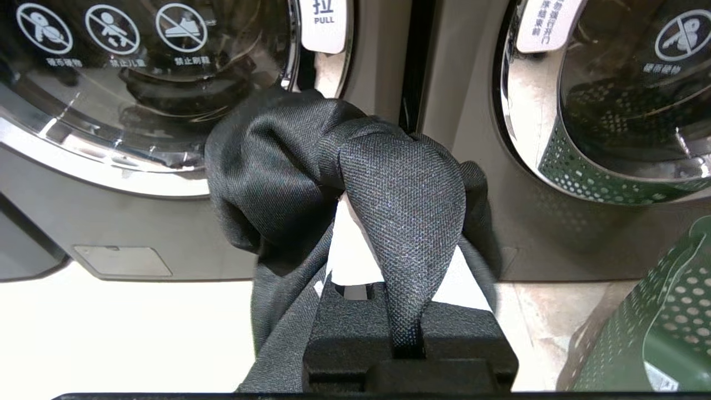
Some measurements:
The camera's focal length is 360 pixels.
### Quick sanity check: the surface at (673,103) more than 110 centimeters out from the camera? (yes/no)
no

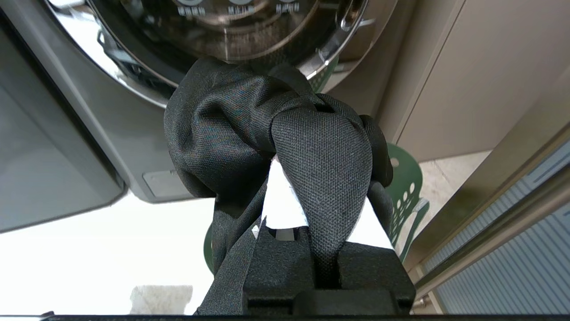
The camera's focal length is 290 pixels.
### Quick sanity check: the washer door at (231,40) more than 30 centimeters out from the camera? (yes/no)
yes

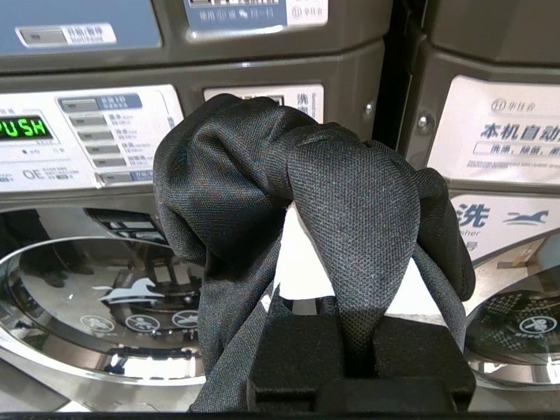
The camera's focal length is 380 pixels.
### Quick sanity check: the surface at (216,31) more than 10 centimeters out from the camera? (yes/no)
yes

